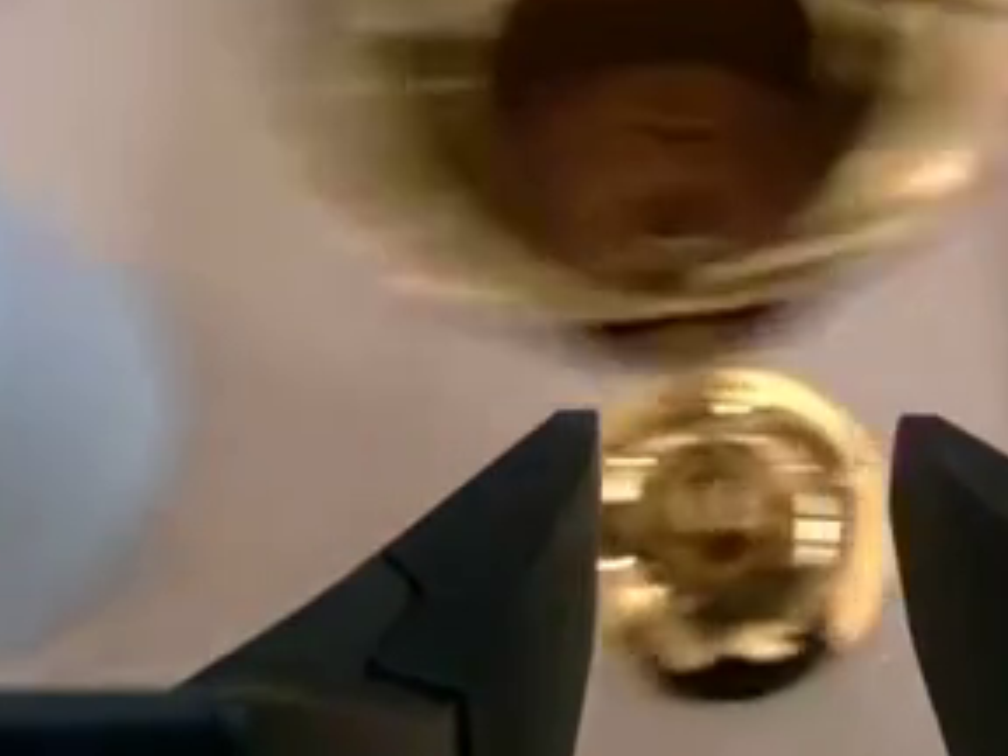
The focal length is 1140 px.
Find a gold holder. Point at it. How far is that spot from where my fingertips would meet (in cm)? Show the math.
Where the fingertips would meet: pixel (763, 462), depth ≈ 10.9 cm
Gold holder: pixel (740, 568), depth ≈ 22.2 cm
Forward = object depth - fingertip depth = 22.2 - 10.9 = 11.3 cm
Right of the fingertips ≈ 0.7 cm
Down from the fingertips ≈ 4.0 cm
Distance = √(forward² + right² + down²) = √(11.3² + 0.7² + 4.0²) = 12.0 cm
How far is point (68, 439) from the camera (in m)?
0.210
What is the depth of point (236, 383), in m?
0.248
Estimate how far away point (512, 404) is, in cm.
24.2
